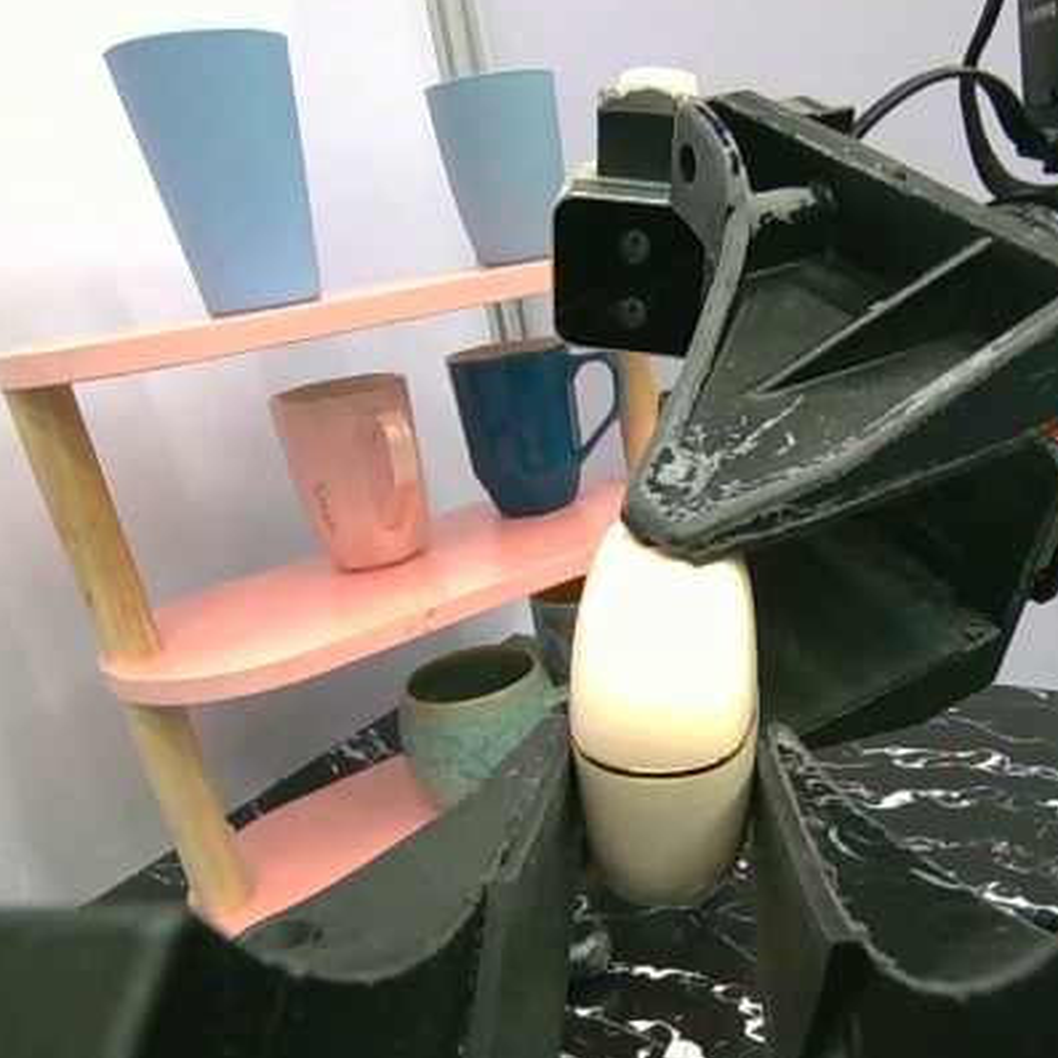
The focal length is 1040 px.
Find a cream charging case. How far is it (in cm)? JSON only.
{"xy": [662, 648], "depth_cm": 12.1}
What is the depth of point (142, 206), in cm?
69.3
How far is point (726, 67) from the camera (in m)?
0.80
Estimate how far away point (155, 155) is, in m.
0.52
